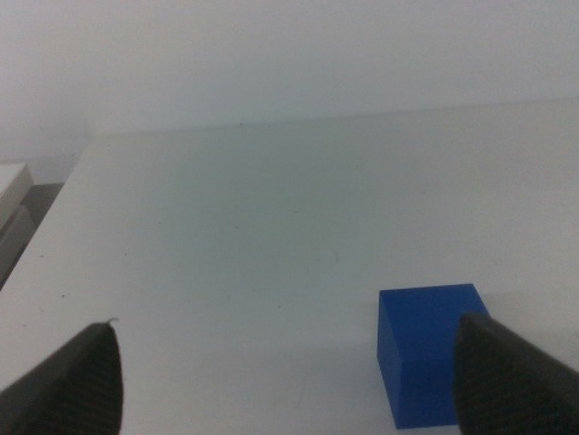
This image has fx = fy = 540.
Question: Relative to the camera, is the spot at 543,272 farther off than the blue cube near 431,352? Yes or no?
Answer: Yes.

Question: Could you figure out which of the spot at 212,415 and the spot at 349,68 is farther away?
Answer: The spot at 349,68.

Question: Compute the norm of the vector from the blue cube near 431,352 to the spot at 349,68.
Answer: ~407 millimetres.

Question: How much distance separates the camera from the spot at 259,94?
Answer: ~609 millimetres.

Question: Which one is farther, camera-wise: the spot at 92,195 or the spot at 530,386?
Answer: The spot at 92,195.

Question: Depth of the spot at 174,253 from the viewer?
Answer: ~428 millimetres.

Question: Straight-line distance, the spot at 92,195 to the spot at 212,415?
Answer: ~290 millimetres.

